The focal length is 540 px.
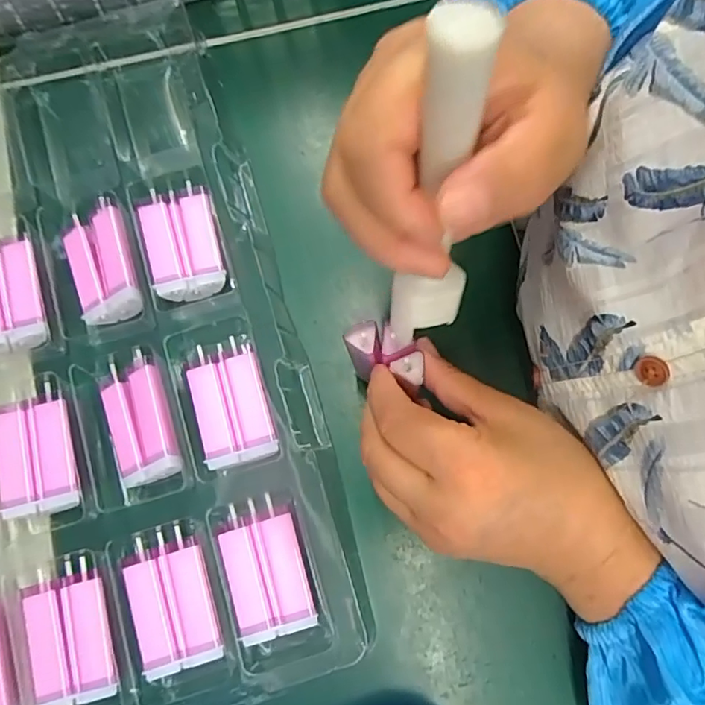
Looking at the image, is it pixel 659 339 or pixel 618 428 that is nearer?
pixel 659 339

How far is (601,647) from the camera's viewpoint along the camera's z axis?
0.767ft

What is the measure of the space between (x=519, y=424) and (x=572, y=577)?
0.247ft

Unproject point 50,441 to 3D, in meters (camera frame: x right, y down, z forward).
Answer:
(-0.163, 0.051, 0.306)

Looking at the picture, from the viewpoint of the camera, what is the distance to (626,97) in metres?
0.184

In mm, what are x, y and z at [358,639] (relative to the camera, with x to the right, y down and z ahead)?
(4, 142, 253)

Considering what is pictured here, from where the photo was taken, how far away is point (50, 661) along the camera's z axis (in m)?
0.271

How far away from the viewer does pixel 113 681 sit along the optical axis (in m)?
0.263

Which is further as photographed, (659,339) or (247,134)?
(247,134)

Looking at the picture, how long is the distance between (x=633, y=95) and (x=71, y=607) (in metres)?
0.337

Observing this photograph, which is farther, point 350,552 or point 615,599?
point 350,552

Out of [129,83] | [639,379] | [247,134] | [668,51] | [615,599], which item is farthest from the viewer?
[247,134]

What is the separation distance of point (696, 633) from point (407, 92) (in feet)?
0.752

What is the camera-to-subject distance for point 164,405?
0.977 feet

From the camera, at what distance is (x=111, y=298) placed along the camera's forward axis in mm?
319

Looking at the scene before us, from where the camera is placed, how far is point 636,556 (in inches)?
8.68

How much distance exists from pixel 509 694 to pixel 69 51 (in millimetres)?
475

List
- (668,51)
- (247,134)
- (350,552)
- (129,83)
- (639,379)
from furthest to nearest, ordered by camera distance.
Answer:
1. (247,134)
2. (129,83)
3. (350,552)
4. (639,379)
5. (668,51)

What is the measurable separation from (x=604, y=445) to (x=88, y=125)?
1.299 feet

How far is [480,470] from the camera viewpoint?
0.674ft

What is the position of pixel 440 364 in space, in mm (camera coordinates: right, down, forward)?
(45, 8, 265)

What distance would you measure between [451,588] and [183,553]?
0.144 metres

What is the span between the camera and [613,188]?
195mm
